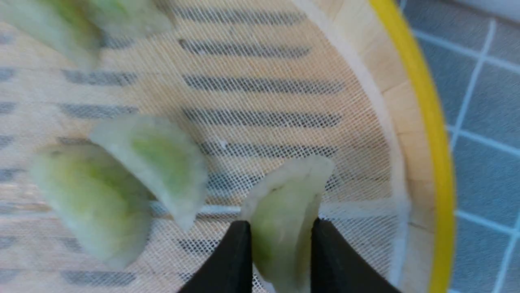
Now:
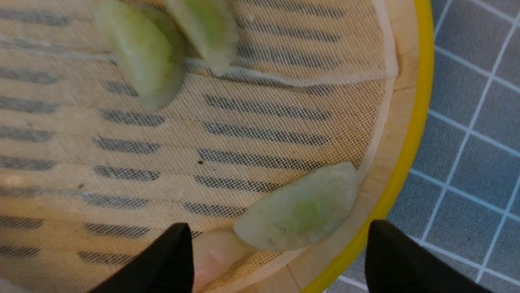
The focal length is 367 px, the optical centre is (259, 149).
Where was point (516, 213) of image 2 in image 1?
out of view
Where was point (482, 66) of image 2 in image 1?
out of view
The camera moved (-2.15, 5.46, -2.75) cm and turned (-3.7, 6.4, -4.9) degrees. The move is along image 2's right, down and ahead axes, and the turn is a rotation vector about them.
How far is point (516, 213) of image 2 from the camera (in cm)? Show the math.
In image 1: out of view, so can't triangulate
Depth by eye ≈ 22.8 cm
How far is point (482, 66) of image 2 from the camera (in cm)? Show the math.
In image 1: out of view, so can't triangulate
Depth by eye ≈ 21.7 cm
